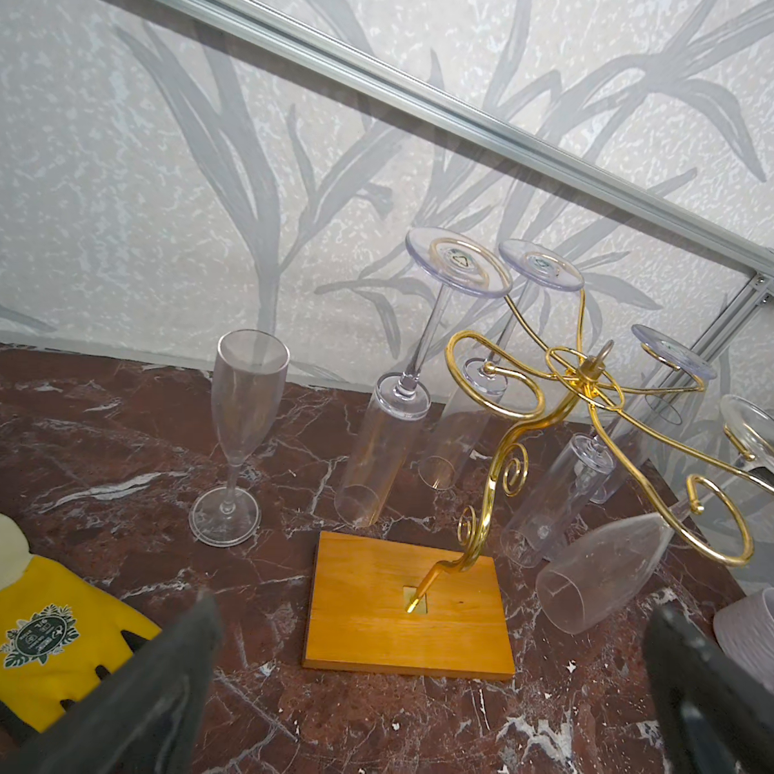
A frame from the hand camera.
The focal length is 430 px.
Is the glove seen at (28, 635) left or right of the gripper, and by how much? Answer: From here, 28.8 cm to the left.
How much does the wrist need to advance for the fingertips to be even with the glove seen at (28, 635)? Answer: 14.0 cm ahead.
